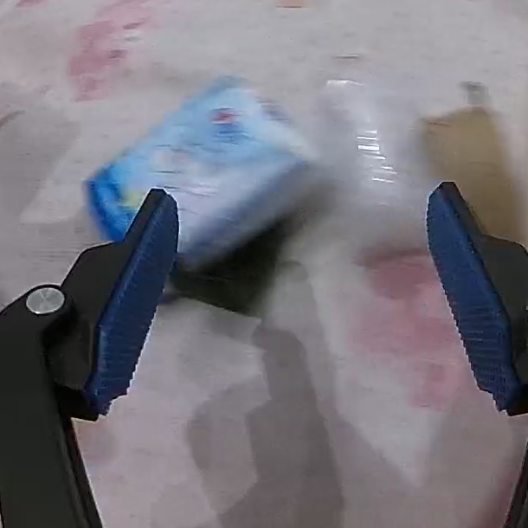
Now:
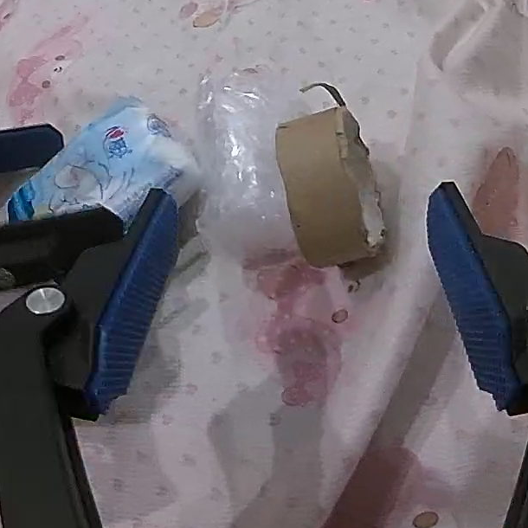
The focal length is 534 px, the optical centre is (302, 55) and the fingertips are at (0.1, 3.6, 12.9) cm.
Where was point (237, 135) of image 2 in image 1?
[375, 128]
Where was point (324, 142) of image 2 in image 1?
[467, 141]
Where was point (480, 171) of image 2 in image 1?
out of view
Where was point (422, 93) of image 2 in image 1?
out of view
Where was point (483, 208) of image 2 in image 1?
out of view
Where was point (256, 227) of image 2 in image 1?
[386, 223]
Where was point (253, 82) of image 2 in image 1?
[356, 71]
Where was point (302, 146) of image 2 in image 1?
[447, 144]
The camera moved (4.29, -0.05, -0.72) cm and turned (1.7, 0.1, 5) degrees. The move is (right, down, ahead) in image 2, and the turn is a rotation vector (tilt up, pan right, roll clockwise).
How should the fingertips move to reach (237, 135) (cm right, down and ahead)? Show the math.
Same point in image 1: (375, 128)
Lens distortion: small
With the camera's turn undone = (375, 128) rotated by (-1.7, -0.1, -5) degrees = (381, 138)
Parallax in x = 381 - 237 = 144 px
Pixels from centre = 381 - 302 = 79 px
Depth = (focal length · move right - pixels from centre · move ahead) / parallax = (534 · 4.29 - 79 · (-0.72)) / 144 = (2290.86 - (-56.88)) / 144 = 2347.74 / 144 = 16.3 cm
Right of the camera = (x - centre x) · depth / focal length = (237 - 302) · 16.3 / 534 = -2.0 cm
Down from the camera = (y - centre y) · depth / focal length = (135 - 55) · 16.3 / 534 = 2.4 cm
Offset = (right, down, depth) - fingertips = (-2.0, 2.4, 16.3) - (0.1, 3.6, 12.9) = (-2.1, -1.2, 3.4) cm
Would closing now pinch that exact spot? no
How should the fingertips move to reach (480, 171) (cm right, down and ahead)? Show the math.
Same point in image 1: out of view, so can't triangulate
Depth by eye ≈ 14.6 cm
Right of the camera ≈ 5.2 cm
Down from the camera ≈ 3.4 cm
Offset = (right, down, depth) - fingertips = (5.2, 3.4, 14.6) - (0.1, 3.6, 12.9) = (5.1, -0.2, 1.7) cm
Would closing now pinch that exact spot? no
